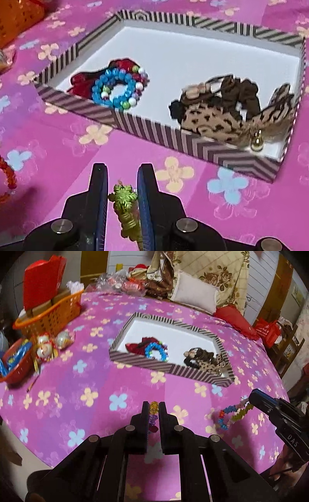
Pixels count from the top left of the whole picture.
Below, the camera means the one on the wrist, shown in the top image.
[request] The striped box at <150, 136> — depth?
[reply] ~29.1 centimetres
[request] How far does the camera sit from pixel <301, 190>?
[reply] ~23.1 centimetres
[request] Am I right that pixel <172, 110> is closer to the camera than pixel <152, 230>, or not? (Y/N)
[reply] N
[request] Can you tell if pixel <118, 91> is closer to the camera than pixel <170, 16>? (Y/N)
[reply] Y
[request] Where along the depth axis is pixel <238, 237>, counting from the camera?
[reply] ~21.3 centimetres
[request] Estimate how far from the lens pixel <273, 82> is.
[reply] ~33.8 centimetres
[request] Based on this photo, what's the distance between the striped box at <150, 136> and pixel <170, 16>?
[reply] ~24.2 centimetres
